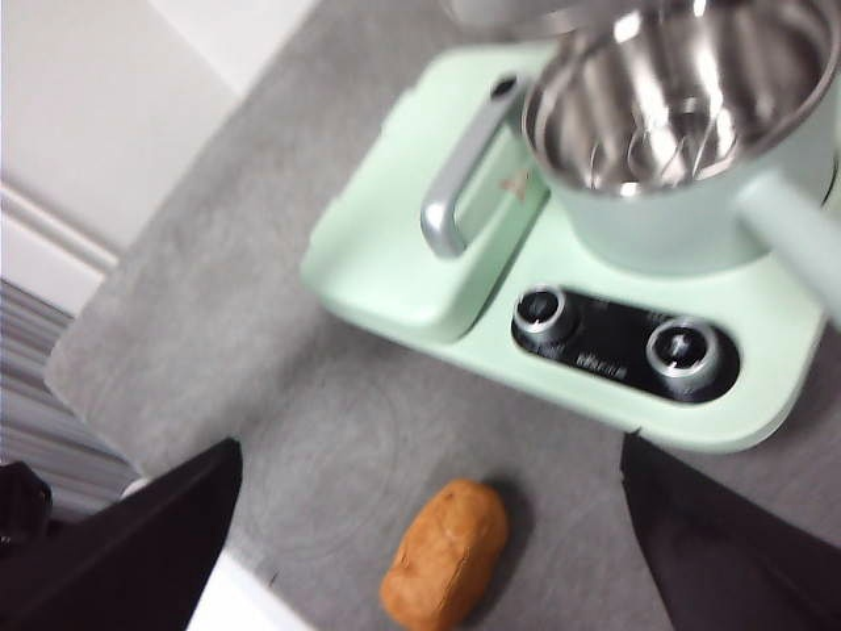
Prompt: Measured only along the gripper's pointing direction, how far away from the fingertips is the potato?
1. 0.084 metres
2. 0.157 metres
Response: 2

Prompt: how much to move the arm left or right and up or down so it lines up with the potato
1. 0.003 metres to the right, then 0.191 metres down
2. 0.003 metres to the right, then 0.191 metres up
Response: 1

